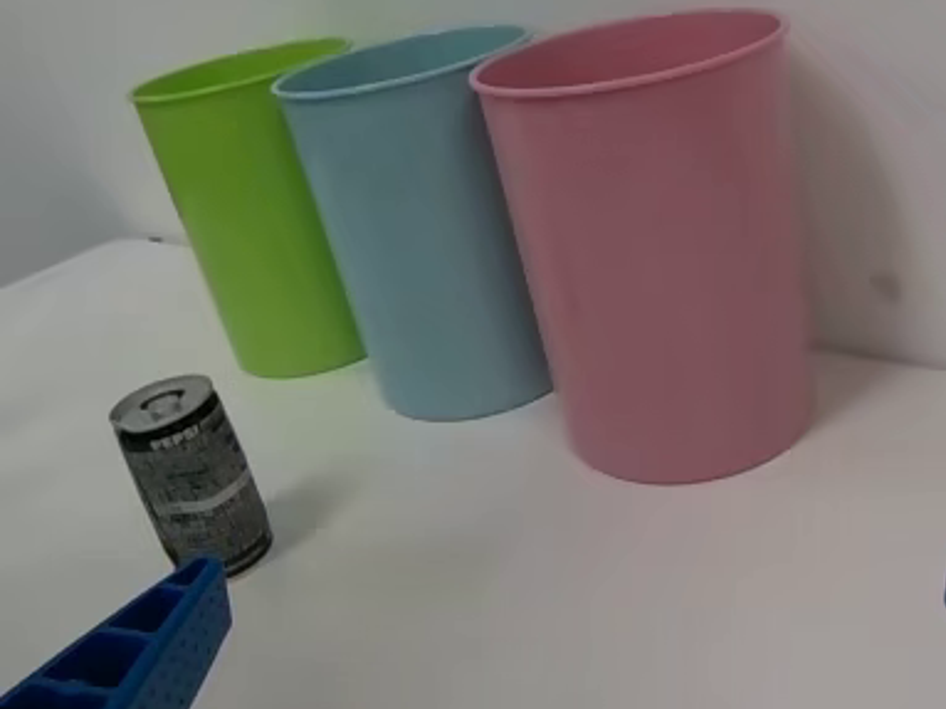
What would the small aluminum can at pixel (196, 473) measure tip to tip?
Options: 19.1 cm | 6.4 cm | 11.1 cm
11.1 cm
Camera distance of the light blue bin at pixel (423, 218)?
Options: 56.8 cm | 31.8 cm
56.8 cm
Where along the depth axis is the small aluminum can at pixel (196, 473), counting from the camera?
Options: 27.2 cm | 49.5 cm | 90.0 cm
49.5 cm
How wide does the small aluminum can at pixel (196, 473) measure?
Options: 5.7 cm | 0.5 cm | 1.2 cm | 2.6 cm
5.7 cm
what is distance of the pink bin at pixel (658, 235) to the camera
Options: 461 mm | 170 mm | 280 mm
461 mm
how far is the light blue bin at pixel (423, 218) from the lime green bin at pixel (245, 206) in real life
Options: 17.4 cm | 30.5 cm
17.4 cm
